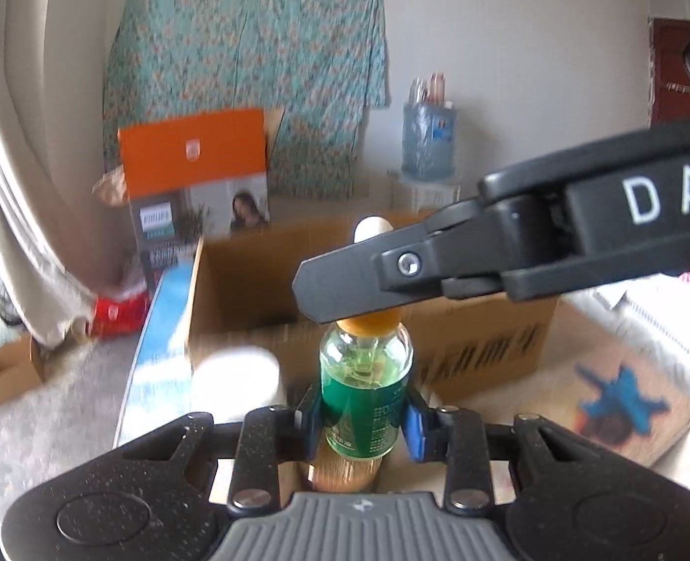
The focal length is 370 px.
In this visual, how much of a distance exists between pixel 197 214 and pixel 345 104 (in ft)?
3.249

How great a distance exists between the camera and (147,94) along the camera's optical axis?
4.598 ft

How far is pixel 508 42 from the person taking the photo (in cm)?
163.9

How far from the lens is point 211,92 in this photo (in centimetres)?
148.8

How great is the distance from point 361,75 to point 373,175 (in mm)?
528

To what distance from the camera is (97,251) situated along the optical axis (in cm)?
127.7

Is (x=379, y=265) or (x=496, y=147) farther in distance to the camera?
(x=496, y=147)

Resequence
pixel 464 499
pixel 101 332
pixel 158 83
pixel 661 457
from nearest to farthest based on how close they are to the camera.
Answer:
1. pixel 464 499
2. pixel 661 457
3. pixel 101 332
4. pixel 158 83

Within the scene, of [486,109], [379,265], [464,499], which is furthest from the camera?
[486,109]

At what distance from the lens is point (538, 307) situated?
0.956 feet

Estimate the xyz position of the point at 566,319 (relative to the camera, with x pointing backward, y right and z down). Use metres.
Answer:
(-0.438, 0.303, 0.049)

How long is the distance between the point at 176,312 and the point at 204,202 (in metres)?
0.674

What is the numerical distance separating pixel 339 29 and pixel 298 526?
1910 millimetres

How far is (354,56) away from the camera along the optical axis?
1563 millimetres

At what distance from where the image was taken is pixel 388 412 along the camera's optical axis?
4.67 inches

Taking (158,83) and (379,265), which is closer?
(379,265)

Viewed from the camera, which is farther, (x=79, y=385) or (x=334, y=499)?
(x=79, y=385)

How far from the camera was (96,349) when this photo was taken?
3.763 ft

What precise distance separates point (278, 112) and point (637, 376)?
1096mm

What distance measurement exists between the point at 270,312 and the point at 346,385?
14.11 inches

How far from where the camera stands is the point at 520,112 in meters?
1.835

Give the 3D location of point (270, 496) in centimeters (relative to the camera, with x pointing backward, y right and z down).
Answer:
(-6.1, -1.5, 4.1)

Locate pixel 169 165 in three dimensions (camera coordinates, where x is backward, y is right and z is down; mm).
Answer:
(-964, -516, -343)
